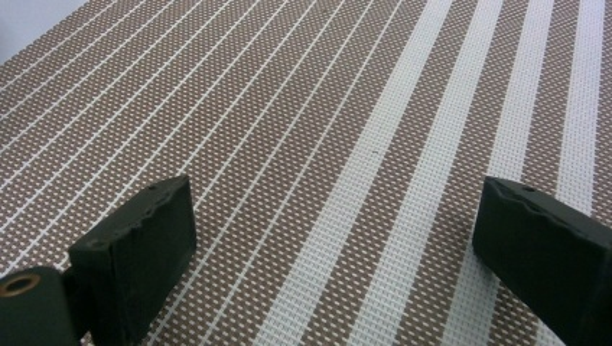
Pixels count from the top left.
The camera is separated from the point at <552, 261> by 6.3 centimetres.
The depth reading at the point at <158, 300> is 6.9 centimetres.
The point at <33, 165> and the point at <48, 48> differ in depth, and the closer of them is the point at <33, 165>.
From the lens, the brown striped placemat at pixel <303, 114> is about 12.1 centimetres away.
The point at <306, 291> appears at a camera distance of 9.0 centimetres.
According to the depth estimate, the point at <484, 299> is 8.9 centimetres from the camera.
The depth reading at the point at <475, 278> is 9.1 centimetres.
